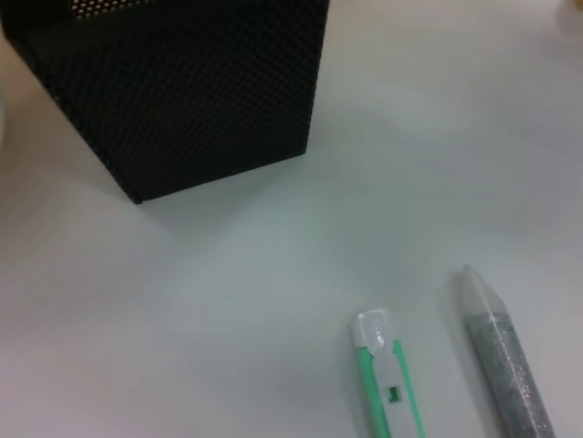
| the point at (486, 303) depth estimate | 7.8 inches. |
| the point at (507, 421) camera depth | 7.4 inches. |
| the point at (316, 242) camera depth | 8.3 inches. |
| sensor-to-point at (53, 306) distance | 7.9 inches. |
| depth reading for the point at (234, 259) | 8.2 inches. |
| true distance the point at (234, 259) to the point at (507, 421) | 4.2 inches. |
| the point at (129, 347) camera depth | 7.8 inches. |
